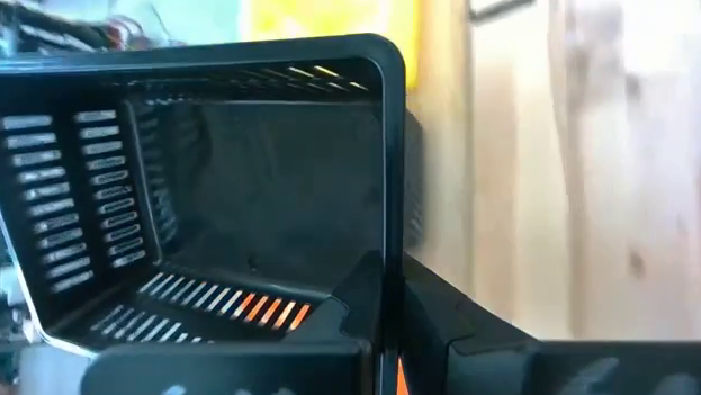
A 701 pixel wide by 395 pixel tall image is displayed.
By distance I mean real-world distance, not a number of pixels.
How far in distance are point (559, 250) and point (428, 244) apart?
0.143 meters

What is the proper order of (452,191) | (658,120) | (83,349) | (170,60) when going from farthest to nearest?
(452,191) > (658,120) > (83,349) > (170,60)

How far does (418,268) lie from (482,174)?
0.343m

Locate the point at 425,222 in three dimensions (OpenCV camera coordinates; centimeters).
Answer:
(9.2, 3.1, 44.7)

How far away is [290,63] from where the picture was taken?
95mm

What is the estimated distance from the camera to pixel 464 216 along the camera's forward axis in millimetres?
415

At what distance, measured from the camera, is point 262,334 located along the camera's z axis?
0.165m

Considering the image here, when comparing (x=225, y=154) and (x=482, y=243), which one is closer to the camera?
(x=225, y=154)

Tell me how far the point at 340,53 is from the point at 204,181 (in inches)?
5.49

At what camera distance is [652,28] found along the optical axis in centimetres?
31.5

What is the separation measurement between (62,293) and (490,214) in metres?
0.367

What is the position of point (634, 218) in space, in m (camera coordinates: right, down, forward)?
(0.247, 0.019, 0.312)

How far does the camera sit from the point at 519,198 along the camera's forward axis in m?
0.377

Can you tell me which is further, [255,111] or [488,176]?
[488,176]

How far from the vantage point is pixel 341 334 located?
5.9cm

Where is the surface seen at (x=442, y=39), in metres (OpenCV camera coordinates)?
(0.114, -0.194, 0.449)

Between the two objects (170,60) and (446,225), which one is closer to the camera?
(170,60)

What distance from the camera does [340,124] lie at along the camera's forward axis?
0.549 ft

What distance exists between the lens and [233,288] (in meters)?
0.193

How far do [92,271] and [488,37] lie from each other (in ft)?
1.399

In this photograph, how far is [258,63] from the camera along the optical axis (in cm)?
9.7

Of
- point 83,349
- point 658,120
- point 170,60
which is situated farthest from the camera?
point 658,120

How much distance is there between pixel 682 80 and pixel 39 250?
45.6cm
